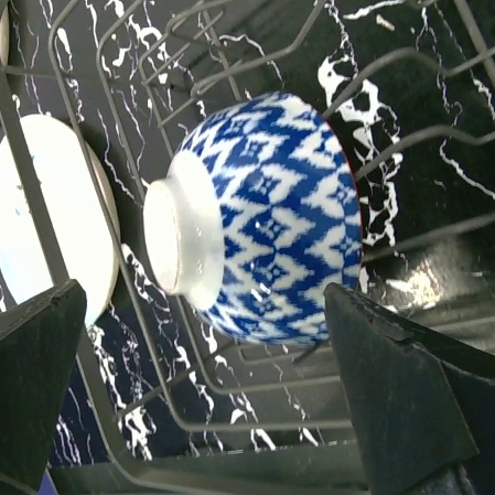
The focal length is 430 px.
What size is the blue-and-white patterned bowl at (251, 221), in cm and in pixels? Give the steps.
True size ≈ 9.7 cm
Edge pixels: (252, 100), (252, 341)
Size in pixels = 341 - 100 = 241 px
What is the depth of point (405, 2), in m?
0.201
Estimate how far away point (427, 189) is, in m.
0.207
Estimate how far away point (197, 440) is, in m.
0.335
